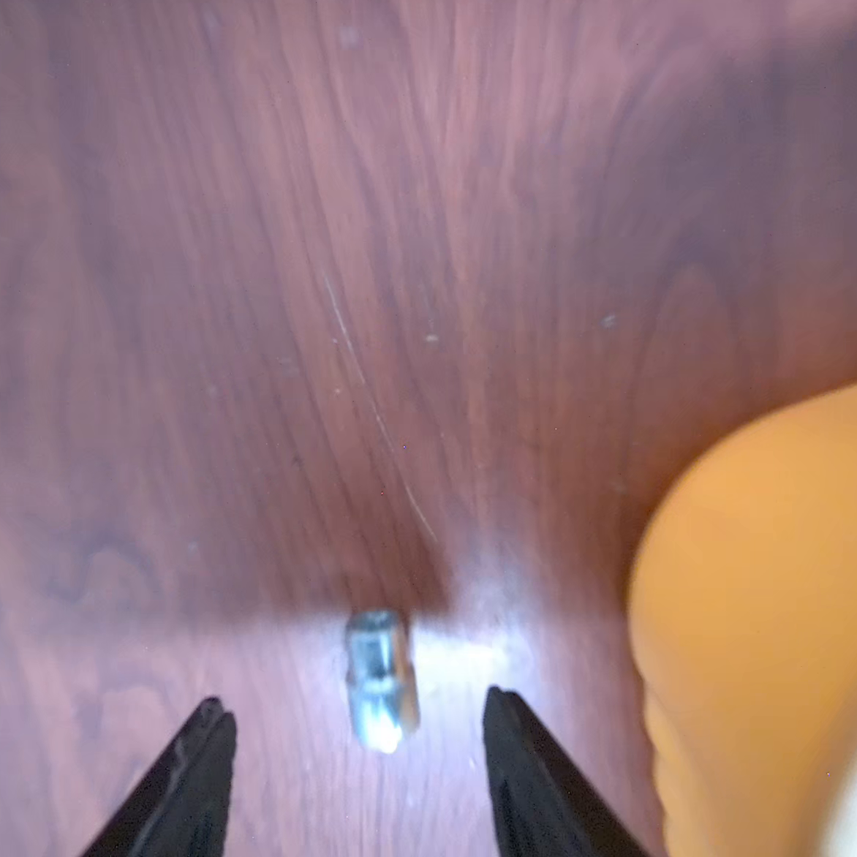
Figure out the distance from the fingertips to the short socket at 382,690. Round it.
roughly 1 cm
